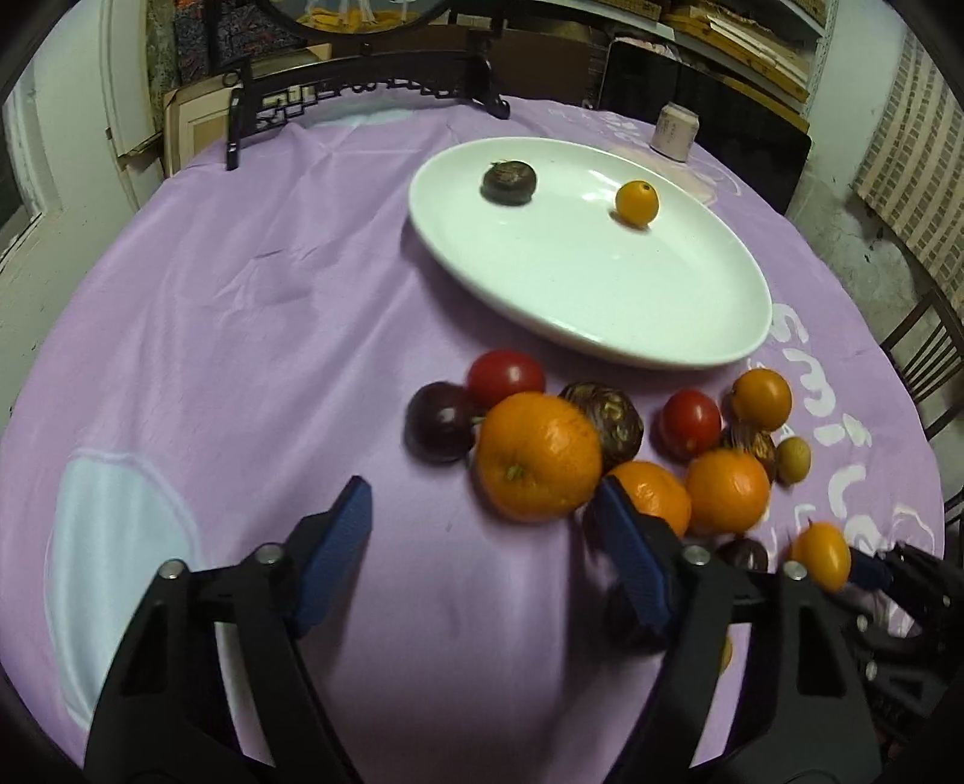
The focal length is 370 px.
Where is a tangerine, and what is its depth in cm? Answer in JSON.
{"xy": [537, 453], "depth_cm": 11.0}
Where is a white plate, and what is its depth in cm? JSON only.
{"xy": [674, 292], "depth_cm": 21.7}
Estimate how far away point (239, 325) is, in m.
0.165
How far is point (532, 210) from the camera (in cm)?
24.8
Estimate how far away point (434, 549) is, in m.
0.121
